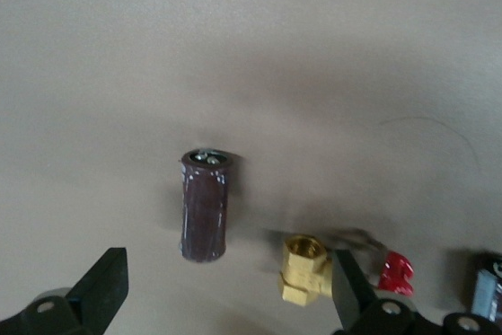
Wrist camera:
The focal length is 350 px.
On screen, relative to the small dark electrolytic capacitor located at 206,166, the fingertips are lower.
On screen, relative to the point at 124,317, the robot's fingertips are higher.
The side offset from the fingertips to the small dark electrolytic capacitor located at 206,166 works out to 1.5 cm left.
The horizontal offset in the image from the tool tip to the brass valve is 4.3 cm right.
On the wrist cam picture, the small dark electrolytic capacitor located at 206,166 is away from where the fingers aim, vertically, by 4.4 cm up.
